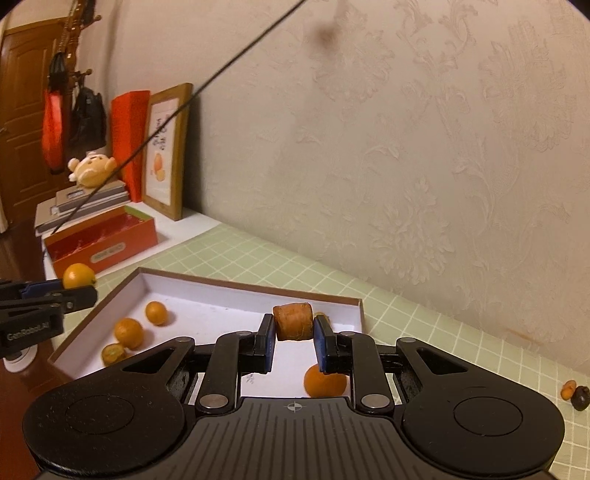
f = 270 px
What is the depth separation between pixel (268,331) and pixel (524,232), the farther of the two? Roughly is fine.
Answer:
~161mm.
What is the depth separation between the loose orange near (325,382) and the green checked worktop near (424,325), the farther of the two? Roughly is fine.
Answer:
~111mm.
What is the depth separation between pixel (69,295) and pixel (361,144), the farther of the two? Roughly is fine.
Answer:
~224mm.
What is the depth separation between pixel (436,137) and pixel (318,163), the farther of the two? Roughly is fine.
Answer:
~135mm.
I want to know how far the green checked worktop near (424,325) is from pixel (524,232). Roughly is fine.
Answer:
~194mm.
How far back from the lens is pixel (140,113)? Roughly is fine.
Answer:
~680mm.
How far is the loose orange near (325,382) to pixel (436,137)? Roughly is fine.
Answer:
~329mm.
